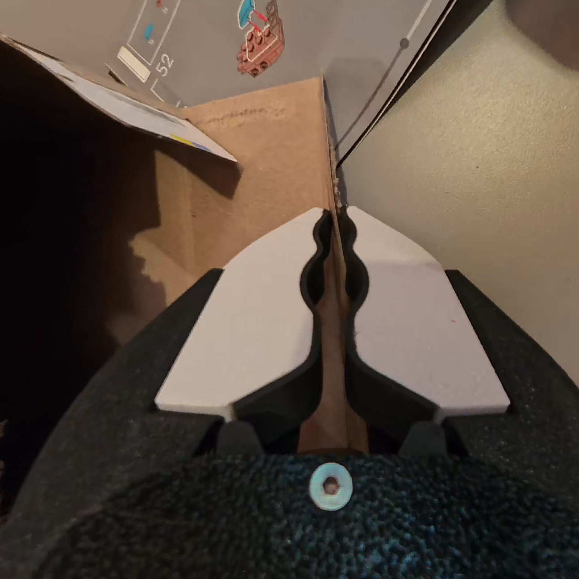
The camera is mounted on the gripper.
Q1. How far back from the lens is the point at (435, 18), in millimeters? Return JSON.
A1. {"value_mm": 101}

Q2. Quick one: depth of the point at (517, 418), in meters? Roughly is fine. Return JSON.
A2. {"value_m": 0.06}

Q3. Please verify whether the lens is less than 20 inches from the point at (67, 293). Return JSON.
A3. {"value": true}

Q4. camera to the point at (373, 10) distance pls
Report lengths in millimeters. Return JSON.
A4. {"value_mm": 111}

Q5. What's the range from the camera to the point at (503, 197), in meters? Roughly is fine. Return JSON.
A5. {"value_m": 0.12}

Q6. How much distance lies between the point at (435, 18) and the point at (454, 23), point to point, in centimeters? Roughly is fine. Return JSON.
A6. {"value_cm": 2}

